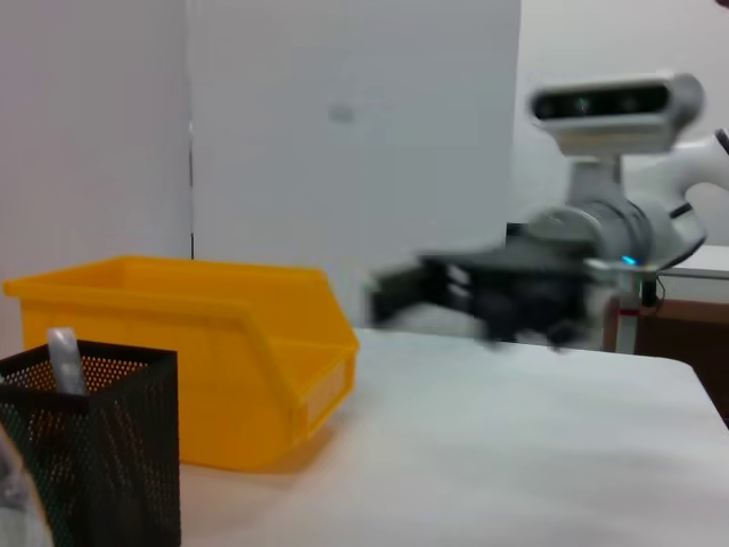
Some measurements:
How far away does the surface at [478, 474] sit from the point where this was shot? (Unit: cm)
47.3 centimeters, roughly.
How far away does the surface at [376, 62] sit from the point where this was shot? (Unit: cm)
82.4 centimeters, roughly.
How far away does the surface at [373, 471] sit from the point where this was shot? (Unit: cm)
47.6 centimeters, roughly.
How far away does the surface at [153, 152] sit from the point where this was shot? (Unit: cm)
80.3 centimeters, roughly.
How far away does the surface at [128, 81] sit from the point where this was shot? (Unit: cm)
74.4 centimeters, roughly.
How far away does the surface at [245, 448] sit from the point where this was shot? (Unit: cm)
45.8 centimeters, roughly.
